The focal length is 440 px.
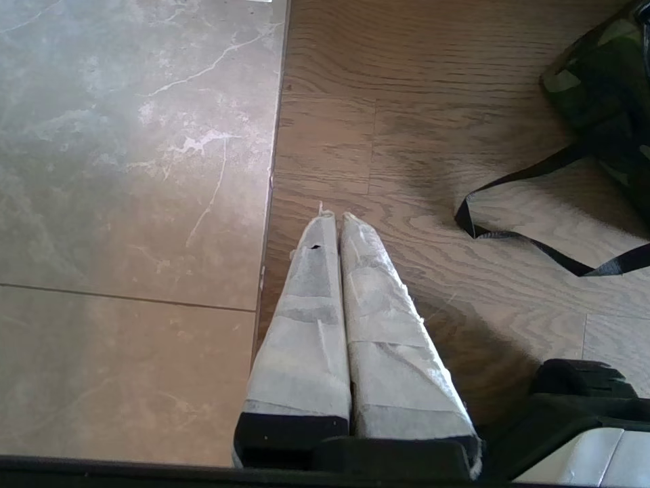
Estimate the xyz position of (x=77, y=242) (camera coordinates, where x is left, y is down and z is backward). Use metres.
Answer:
(0.329, -0.002, -0.562)

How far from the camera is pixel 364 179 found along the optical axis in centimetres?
58.8

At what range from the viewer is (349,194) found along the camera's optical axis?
586 millimetres

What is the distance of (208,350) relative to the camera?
1.874ft

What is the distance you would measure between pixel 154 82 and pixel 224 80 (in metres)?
0.093

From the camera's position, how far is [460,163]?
0.595m

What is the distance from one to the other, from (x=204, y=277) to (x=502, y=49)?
498mm

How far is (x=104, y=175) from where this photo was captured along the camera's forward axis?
56.6 cm

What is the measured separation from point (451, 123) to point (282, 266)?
0.963ft

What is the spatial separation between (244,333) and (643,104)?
1.687 ft

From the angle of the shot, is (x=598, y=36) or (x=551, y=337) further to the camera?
(x=551, y=337)

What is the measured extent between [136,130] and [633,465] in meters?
0.621

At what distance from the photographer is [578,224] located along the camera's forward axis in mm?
602

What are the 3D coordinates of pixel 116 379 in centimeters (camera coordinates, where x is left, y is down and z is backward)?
(27.7, 18.1, -56.3)

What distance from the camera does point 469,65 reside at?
59.8cm

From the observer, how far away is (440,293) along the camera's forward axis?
0.592m

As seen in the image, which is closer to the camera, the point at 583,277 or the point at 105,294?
the point at 105,294

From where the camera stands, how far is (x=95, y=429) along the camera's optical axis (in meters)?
0.562

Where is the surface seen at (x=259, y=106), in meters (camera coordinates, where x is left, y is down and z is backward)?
(0.087, -0.182, -0.580)

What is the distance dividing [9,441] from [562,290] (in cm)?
77.0
